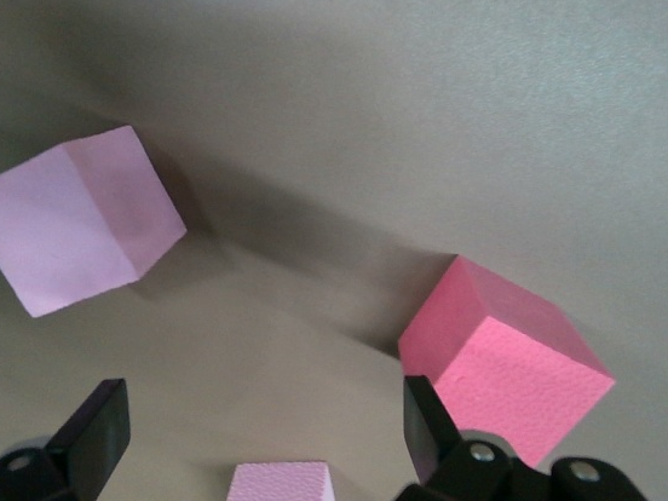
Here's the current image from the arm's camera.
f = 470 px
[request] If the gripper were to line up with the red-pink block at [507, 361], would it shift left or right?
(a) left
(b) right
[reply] (b)
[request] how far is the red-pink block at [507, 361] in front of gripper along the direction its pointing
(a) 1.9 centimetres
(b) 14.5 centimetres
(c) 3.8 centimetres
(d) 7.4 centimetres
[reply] (a)
